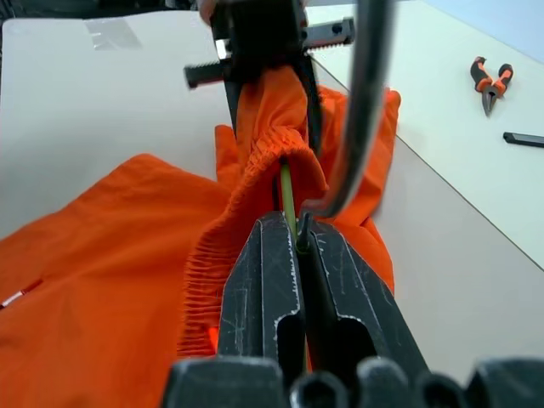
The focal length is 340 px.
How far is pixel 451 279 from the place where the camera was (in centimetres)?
25.0

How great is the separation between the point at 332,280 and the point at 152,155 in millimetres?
256

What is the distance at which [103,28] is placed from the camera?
1.608ft

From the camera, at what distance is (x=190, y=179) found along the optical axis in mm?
272

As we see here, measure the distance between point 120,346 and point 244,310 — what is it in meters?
0.156

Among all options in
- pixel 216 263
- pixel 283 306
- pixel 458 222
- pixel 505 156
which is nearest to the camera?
pixel 283 306

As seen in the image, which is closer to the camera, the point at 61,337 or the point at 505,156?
the point at 61,337

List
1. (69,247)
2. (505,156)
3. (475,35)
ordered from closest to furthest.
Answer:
(69,247) → (505,156) → (475,35)

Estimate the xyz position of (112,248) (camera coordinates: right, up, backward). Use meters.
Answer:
(-0.104, -0.032, -0.227)

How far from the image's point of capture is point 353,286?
2.54 inches

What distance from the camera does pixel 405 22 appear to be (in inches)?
24.87

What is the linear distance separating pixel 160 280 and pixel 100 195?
3.72 inches

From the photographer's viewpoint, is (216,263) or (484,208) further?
(484,208)

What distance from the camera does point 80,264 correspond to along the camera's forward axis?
0.217 m

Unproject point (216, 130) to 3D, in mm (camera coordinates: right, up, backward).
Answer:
(-48, 68, -328)

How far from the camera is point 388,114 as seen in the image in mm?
358

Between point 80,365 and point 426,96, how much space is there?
462mm

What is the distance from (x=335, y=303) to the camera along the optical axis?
61 mm

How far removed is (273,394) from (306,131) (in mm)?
113

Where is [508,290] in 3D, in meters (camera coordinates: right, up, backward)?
(0.182, -0.067, -0.248)

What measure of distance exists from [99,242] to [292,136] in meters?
0.173

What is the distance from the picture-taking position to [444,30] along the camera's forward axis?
0.617 meters

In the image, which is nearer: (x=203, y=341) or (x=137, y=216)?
(x=203, y=341)
